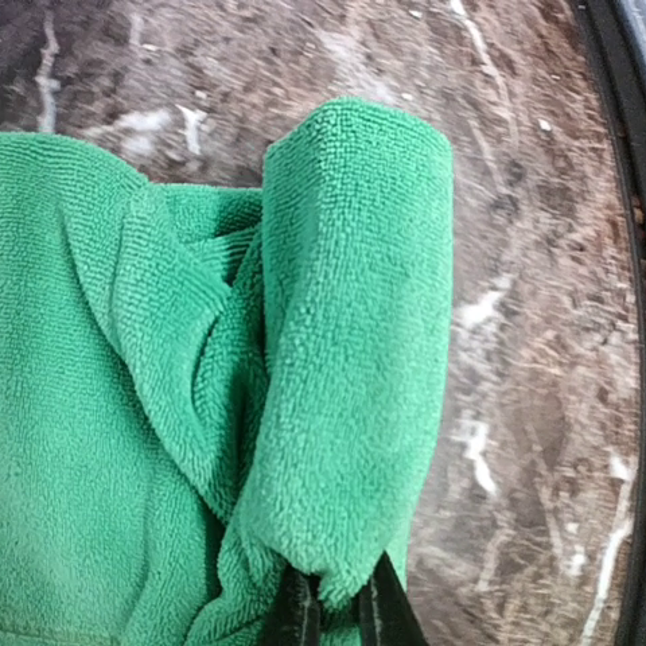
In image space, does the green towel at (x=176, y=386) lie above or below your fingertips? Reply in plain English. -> In the camera image, the green towel at (x=176, y=386) is above the fingertips.
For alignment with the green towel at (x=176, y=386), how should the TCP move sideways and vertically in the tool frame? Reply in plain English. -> 37 millimetres to the left and 33 millimetres up in the gripper's frame.
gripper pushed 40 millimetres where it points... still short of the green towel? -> no
